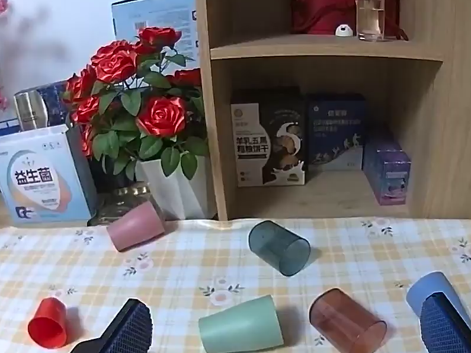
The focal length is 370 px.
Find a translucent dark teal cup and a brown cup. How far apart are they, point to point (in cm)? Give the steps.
Translucent dark teal cup: at (283, 250), depth ≈ 59.3 cm
Brown cup: at (339, 319), depth ≈ 45.2 cm
Gap in the image plane ≈ 10.3 cm
Depth gap = 59.3 - 45.2 = 14.1 cm
Total distance = √(gap in the image plane² + depth gap²) = √(10.3² + 14.1²) = 17.5 cm
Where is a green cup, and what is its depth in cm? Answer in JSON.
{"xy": [247, 327], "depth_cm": 45.4}
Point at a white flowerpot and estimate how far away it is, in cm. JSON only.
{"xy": [181, 199], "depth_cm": 72.1}
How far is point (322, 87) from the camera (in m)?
0.943
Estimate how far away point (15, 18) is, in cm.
78.8
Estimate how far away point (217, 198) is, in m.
0.705
